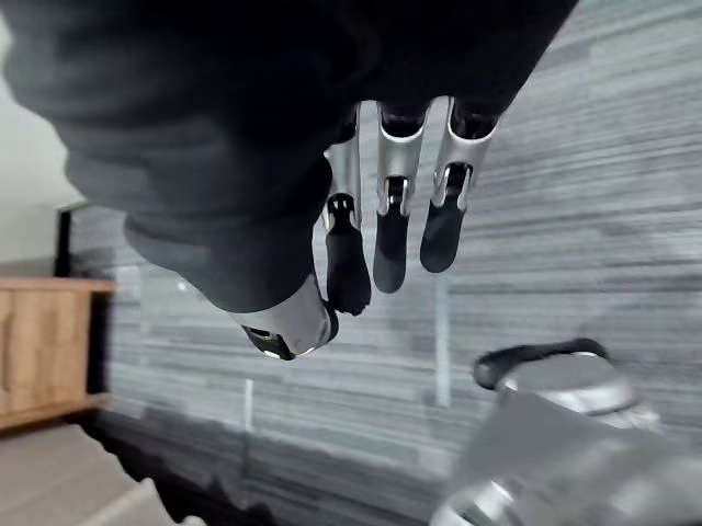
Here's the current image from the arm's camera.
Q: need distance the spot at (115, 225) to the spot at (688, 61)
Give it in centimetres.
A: 147.5 cm.
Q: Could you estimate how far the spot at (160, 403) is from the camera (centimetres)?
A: 96.2 cm.
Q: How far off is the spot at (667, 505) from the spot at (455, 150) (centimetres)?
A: 18.6 cm.
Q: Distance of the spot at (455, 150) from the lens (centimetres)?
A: 11.8 cm.
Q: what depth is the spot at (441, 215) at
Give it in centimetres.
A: 14.3 cm.
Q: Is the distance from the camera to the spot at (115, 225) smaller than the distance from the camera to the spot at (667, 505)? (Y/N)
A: N.
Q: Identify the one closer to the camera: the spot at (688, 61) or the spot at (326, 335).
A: The spot at (326, 335).
